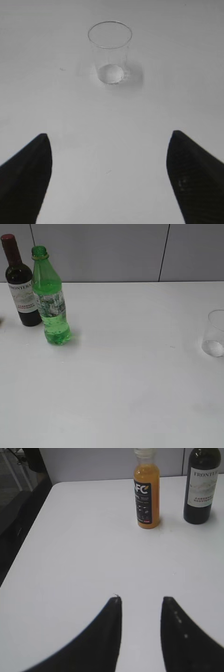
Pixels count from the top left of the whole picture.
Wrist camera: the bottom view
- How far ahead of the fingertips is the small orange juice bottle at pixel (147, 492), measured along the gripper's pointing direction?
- about 37.0 centimeters
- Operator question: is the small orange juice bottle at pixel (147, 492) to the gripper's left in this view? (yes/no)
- no
